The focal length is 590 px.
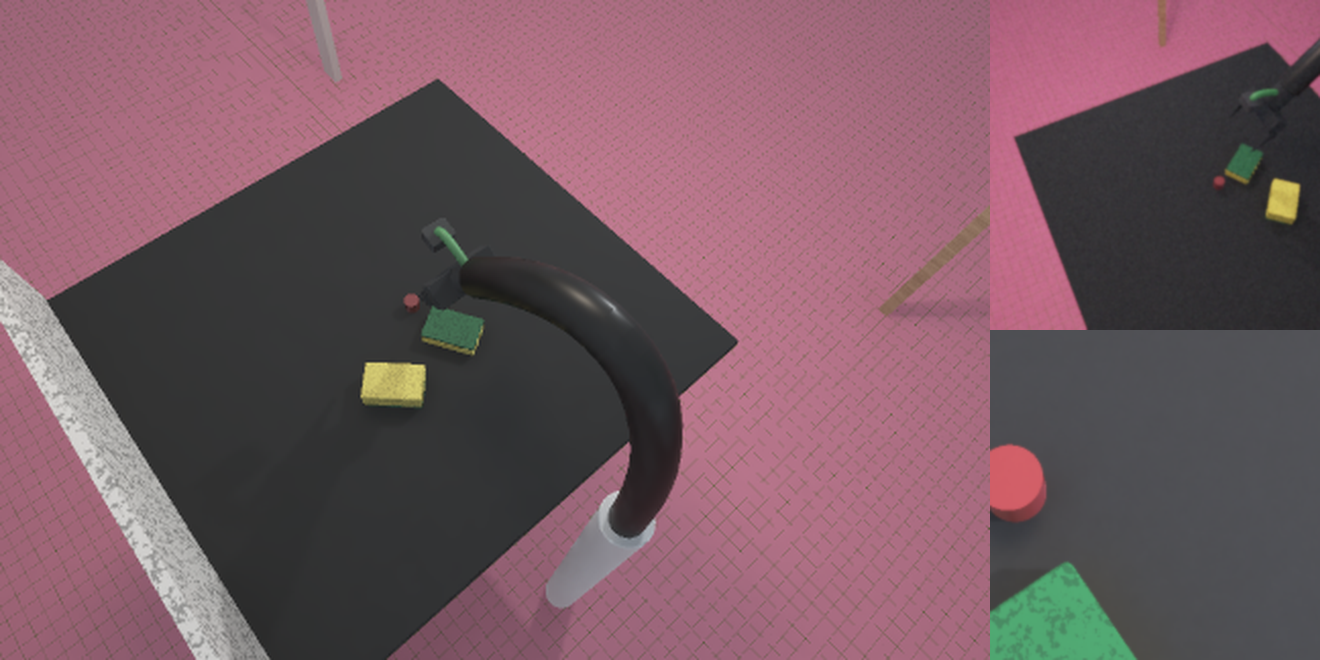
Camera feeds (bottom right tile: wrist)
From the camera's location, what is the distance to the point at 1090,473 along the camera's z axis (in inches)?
10.29

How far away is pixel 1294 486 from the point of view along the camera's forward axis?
27.0 cm

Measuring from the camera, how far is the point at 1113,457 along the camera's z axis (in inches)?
10.40

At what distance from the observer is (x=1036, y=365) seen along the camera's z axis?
0.270 m

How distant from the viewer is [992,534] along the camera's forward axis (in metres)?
0.250

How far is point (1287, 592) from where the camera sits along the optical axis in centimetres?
25.9

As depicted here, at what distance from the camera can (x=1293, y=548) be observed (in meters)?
0.264

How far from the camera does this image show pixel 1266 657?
251 mm
